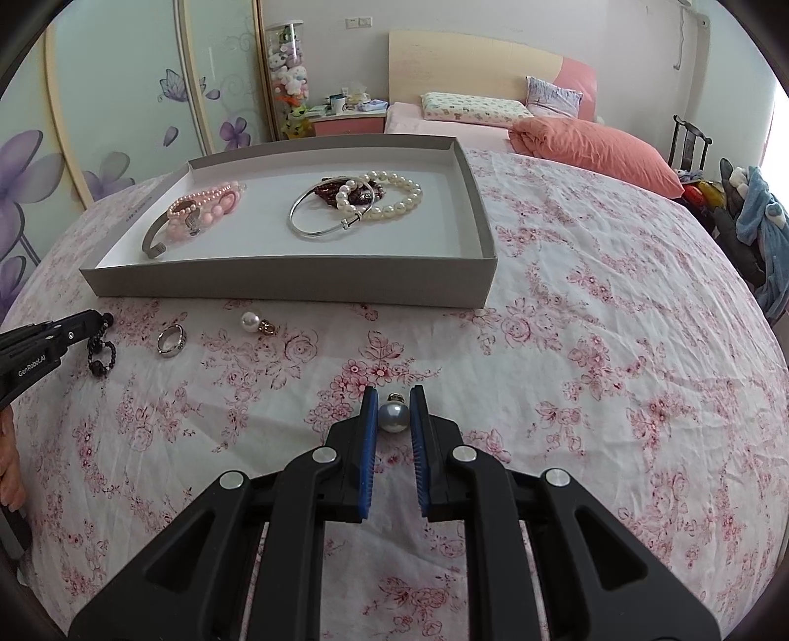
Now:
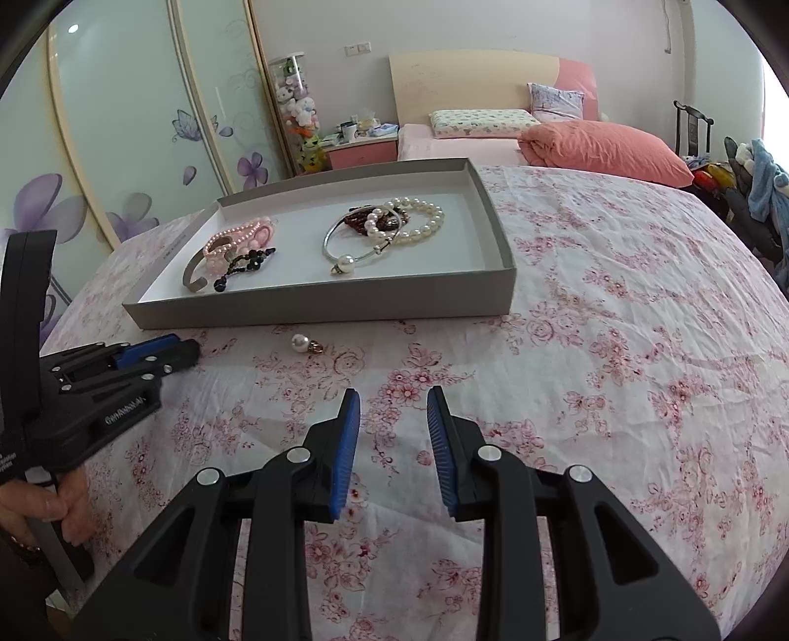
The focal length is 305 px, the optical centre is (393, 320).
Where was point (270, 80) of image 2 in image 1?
[265, 46]
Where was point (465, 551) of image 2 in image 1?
[416, 569]
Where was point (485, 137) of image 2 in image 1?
[476, 123]
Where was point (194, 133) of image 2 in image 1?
[180, 94]
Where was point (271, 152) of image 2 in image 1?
[257, 118]
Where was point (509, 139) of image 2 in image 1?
[499, 128]
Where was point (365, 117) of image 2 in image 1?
[355, 90]
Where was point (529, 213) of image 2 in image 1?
[514, 202]
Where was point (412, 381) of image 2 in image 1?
[368, 374]
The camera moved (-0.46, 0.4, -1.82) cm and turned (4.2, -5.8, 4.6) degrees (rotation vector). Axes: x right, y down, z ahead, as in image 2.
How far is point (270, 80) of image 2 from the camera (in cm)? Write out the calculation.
In image 1: (265, 46)
Lens distortion: too large to triangulate
Estimated depth ≈ 152.3 cm
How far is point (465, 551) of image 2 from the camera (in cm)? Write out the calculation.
In image 1: (416, 569)
Lens distortion: too large to triangulate
Estimated depth ≈ 9.3 cm
